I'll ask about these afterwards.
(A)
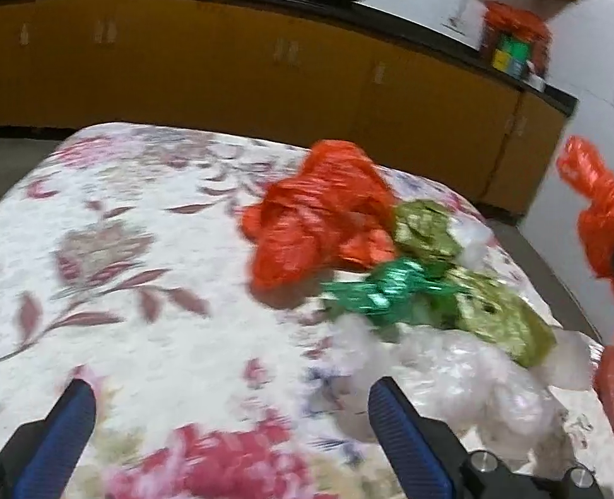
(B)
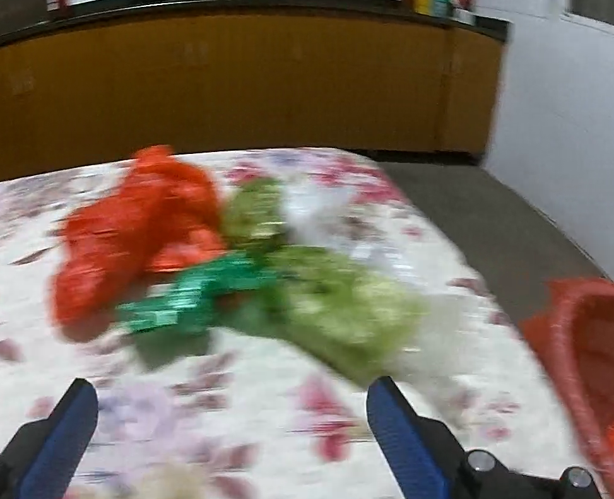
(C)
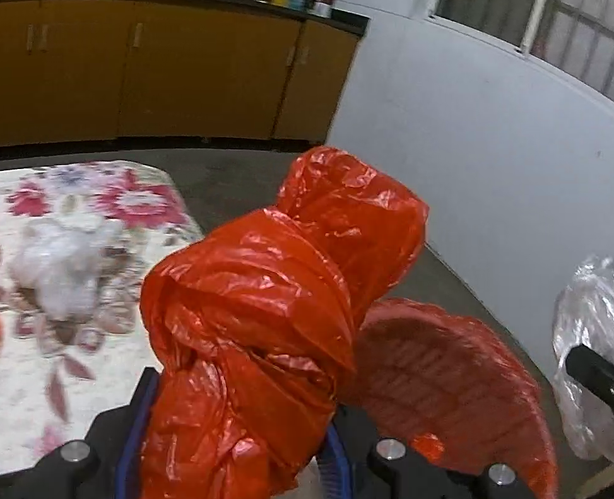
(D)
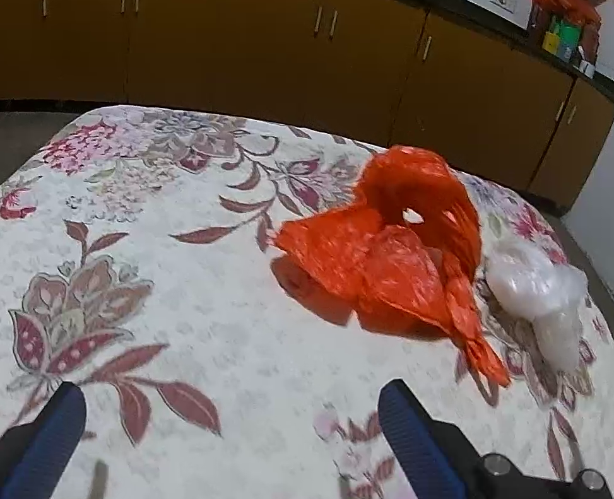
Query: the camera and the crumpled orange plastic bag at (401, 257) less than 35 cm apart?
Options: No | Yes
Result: Yes
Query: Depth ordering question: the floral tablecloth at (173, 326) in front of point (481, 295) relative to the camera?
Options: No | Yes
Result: Yes
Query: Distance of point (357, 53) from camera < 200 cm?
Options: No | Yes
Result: Yes
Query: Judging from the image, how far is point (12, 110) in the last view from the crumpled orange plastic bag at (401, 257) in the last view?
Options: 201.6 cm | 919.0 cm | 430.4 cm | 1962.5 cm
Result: 201.6 cm
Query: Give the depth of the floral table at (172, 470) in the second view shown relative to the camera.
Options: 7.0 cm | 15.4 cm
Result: 15.4 cm
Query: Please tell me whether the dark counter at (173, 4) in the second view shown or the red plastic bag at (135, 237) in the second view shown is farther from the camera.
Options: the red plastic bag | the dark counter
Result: the dark counter
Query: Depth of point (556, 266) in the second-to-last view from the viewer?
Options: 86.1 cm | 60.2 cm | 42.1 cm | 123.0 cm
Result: 123.0 cm
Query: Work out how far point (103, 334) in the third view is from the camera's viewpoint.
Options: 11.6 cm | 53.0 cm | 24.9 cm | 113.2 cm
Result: 24.9 cm
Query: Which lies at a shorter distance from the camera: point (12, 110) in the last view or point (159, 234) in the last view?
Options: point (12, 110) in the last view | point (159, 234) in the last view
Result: point (159, 234) in the last view
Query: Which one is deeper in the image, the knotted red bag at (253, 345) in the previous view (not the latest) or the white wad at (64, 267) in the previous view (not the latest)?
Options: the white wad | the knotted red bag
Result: the white wad
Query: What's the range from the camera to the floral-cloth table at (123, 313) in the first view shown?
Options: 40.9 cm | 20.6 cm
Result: 20.6 cm
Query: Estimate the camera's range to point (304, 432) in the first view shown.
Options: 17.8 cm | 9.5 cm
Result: 17.8 cm
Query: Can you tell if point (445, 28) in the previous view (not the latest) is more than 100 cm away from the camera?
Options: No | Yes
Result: Yes
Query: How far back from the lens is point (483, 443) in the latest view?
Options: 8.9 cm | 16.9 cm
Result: 16.9 cm
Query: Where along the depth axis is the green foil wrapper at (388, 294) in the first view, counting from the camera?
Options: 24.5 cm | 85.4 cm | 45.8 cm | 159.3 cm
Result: 24.5 cm
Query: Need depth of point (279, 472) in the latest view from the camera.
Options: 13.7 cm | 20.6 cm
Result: 13.7 cm
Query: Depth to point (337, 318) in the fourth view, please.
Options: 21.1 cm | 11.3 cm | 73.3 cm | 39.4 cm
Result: 21.1 cm
